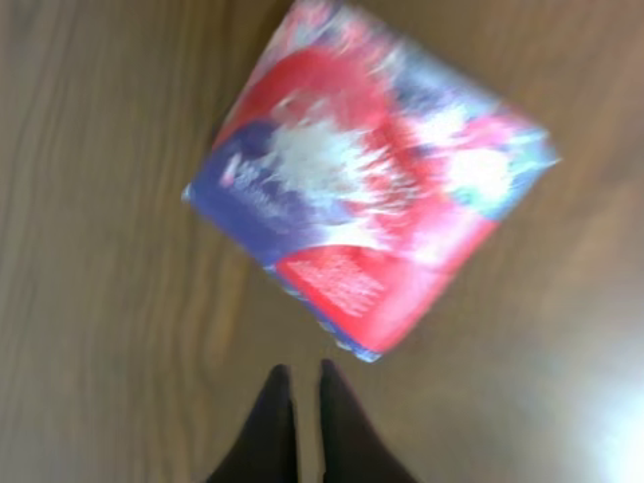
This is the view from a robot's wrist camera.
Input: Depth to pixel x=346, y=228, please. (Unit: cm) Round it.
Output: Around 20 cm
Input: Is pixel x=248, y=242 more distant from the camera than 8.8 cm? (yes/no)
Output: Yes
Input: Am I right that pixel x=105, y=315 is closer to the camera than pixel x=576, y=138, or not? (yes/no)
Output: No
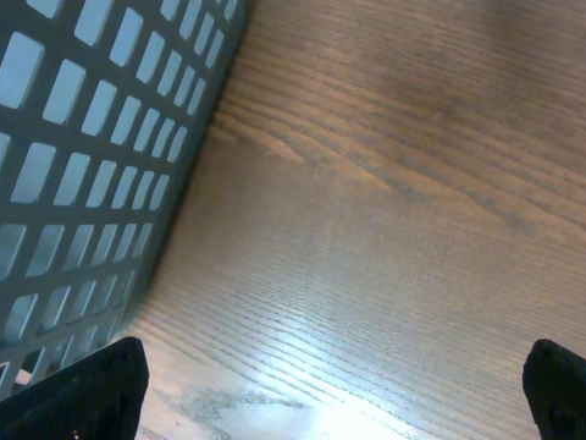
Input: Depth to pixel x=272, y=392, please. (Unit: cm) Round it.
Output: Around 32 cm
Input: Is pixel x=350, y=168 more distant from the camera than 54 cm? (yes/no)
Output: No
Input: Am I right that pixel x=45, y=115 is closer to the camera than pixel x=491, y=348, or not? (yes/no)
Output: Yes
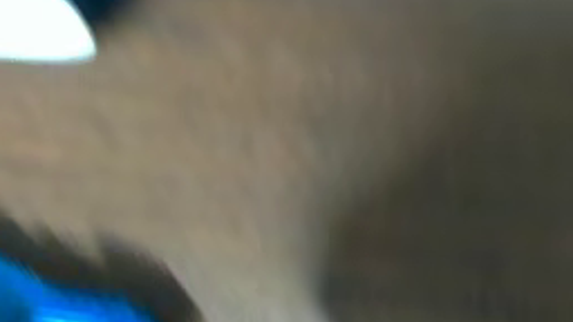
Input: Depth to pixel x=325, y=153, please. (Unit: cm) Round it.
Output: Around 13 cm
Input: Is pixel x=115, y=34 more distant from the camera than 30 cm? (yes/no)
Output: No
